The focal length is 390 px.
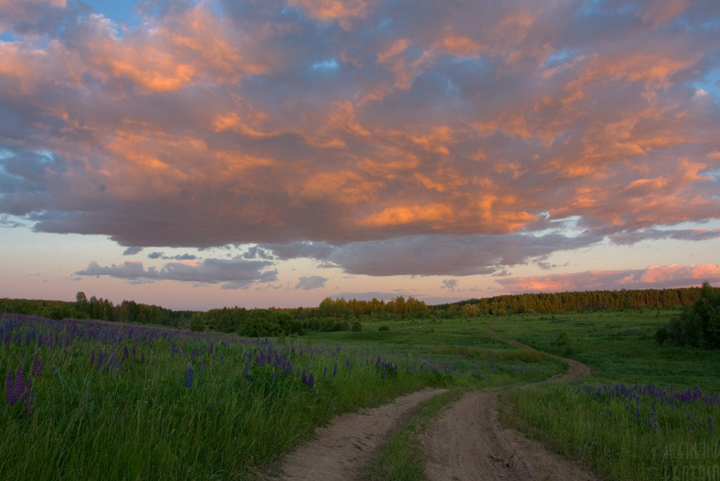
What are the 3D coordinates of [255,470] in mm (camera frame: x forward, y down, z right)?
(4943, 2908, -1320)

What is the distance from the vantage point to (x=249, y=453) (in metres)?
5.17

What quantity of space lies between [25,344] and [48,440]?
472 centimetres

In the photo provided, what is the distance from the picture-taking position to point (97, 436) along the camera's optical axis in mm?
3923

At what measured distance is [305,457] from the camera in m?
5.81

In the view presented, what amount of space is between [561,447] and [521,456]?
988mm

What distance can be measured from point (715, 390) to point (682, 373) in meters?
8.87

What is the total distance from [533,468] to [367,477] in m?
3.16

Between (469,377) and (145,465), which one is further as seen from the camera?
(469,377)

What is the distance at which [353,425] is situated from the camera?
810 cm

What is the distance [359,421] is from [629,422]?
6641 millimetres

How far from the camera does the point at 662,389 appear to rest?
1579cm

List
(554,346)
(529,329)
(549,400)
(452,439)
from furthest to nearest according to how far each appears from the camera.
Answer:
(529,329), (554,346), (549,400), (452,439)

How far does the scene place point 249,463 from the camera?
4979 mm

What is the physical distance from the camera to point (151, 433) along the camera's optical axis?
14.0 feet

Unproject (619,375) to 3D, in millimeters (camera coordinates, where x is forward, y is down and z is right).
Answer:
(29333, 9969, 19076)

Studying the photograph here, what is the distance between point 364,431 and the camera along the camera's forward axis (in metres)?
7.88

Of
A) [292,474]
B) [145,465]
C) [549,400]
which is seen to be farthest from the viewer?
[549,400]

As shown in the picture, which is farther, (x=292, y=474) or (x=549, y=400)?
(x=549, y=400)

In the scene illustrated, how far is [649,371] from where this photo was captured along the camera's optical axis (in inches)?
1220

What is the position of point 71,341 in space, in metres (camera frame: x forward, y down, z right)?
(7.49, 1.97, -5.59)

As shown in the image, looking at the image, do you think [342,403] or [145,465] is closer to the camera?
[145,465]

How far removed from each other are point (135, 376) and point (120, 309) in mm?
76057
